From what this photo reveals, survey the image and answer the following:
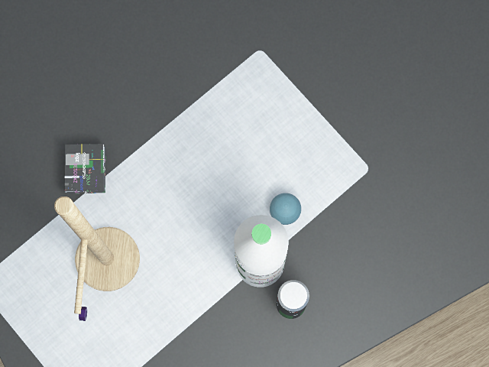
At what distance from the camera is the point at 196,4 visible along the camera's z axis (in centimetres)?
216.2

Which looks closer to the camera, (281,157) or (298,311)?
(298,311)

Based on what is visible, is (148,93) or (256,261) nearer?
(256,261)

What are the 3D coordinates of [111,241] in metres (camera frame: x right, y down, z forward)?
(-0.241, 0.104, 2.049)

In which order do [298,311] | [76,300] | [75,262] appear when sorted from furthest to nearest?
[75,262]
[298,311]
[76,300]

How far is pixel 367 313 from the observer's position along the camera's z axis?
6.672 ft

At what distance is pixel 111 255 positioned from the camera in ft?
6.586

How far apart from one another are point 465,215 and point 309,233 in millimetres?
288

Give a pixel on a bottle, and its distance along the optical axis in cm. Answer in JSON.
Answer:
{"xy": [260, 250], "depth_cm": 178.0}

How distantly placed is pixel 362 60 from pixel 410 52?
0.303 ft

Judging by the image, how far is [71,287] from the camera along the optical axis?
2.046 m

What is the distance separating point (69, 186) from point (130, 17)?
0.351 m

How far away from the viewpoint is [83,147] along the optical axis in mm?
2072

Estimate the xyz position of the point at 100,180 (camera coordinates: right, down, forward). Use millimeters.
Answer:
(-261, -5, 2058)

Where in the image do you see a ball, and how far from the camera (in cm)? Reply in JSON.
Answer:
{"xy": [285, 208], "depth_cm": 201.7}

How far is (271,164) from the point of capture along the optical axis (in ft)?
6.867

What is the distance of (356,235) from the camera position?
2.064 m

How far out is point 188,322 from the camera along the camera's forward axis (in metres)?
2.031

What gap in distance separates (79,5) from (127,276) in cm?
53.1
